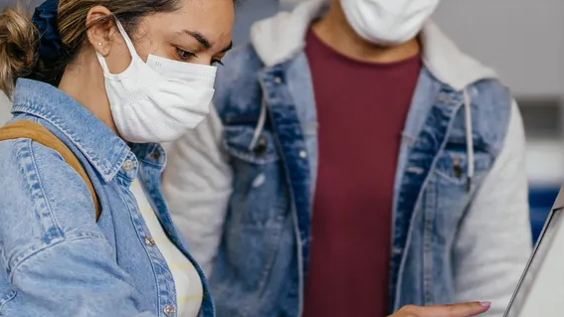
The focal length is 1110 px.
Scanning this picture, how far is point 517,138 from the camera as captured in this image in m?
1.67

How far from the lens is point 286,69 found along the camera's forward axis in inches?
65.3

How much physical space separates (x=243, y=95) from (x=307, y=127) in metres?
0.12

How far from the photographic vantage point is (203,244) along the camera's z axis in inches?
65.5

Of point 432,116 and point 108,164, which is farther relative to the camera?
point 432,116

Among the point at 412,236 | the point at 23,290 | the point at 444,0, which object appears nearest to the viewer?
the point at 23,290

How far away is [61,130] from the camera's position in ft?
3.31

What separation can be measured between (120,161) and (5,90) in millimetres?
171

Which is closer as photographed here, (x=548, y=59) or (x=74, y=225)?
(x=74, y=225)

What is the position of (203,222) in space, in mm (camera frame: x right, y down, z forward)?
(-117, 95, 1653)

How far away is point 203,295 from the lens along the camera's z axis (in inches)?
43.9

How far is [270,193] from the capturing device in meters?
1.63

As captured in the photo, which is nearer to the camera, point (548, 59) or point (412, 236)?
point (412, 236)

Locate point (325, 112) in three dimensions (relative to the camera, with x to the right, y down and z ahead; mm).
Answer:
(65, -68, 1647)

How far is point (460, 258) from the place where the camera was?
1668 millimetres

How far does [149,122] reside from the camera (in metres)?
1.08

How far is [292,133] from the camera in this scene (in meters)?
1.61

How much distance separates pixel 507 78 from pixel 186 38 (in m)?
3.07

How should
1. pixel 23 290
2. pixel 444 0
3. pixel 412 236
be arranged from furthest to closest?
pixel 444 0 → pixel 412 236 → pixel 23 290

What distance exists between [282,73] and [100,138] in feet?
2.15

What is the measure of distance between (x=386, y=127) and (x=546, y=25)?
2558 mm

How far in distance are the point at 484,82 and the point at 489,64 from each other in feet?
7.77

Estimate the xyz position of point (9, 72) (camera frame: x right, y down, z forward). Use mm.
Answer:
(-271, -86, 1091)
